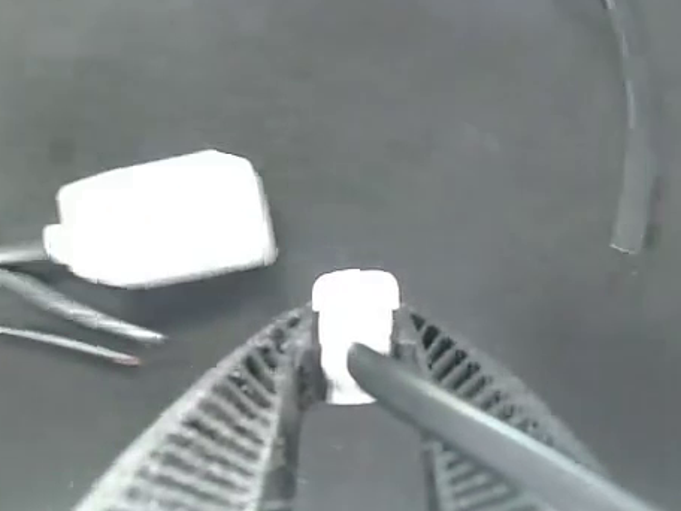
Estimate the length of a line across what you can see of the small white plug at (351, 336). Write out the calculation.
True size ≈ 1.4 cm
Edges: (318, 336), (392, 336)
Size in pixels = 392 - 318 = 74 px
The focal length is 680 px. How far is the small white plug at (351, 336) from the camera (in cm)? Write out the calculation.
Depth = focal length * true size / size in pixels = 680 * 1.4 / 74 = 12.9 cm
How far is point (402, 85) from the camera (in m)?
0.221
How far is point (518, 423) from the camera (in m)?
0.098
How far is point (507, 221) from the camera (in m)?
0.211
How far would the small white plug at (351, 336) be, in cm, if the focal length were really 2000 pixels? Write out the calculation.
Depth = focal length * true size / size in pixels = 2000 * 1.4 / 74 = 37.8 cm
